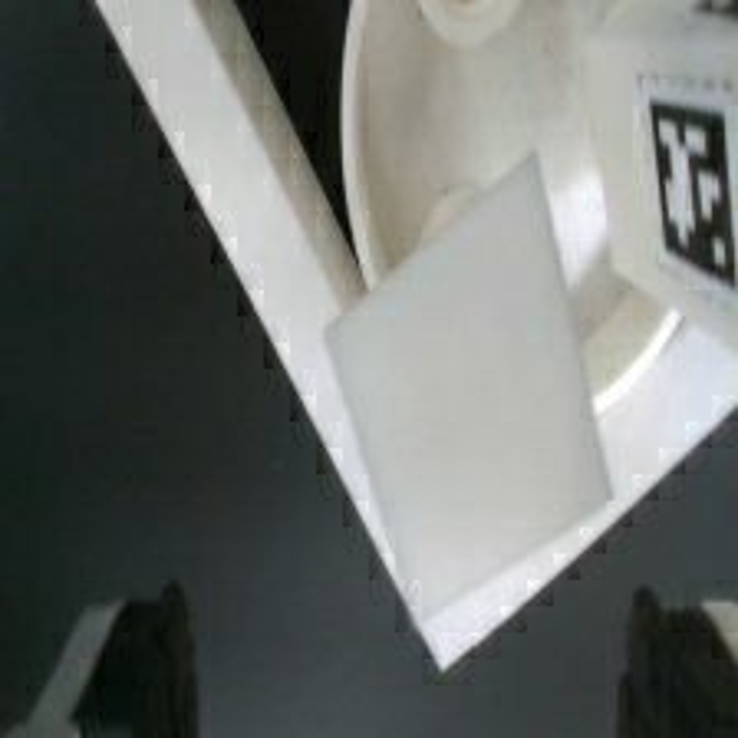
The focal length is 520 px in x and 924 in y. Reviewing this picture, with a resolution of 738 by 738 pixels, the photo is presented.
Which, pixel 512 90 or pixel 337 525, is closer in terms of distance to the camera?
pixel 512 90

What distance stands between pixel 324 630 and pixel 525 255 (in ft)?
0.523

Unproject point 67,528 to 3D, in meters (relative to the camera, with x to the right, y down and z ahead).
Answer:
(-0.124, 0.038, 0.211)

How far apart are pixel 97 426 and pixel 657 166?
191 millimetres

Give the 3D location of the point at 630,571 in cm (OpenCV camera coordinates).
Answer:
(9.7, 4.4, 19.7)

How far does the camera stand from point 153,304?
0.608ft

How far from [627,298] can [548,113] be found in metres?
0.040

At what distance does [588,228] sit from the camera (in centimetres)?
15.8

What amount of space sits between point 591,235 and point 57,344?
186 millimetres

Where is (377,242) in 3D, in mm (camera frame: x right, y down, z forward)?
(1, -20, 154)

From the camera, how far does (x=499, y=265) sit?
7.8 cm

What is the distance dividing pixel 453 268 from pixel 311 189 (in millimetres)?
87

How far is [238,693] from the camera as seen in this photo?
22.5 cm

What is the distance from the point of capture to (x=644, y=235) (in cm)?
12.4

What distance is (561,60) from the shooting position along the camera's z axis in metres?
0.146

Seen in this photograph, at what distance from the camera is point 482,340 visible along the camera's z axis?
3.19 inches

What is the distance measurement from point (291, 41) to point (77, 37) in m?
0.069

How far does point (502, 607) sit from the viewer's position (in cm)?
17.0

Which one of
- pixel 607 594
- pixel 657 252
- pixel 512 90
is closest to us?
pixel 657 252

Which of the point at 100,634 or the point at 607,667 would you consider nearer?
the point at 100,634

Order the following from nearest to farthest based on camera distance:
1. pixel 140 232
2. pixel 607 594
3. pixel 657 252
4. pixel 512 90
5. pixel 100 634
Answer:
pixel 100 634 < pixel 657 252 < pixel 512 90 < pixel 140 232 < pixel 607 594

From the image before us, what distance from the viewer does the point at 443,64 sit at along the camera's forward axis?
0.480 feet

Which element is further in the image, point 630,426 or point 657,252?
point 630,426
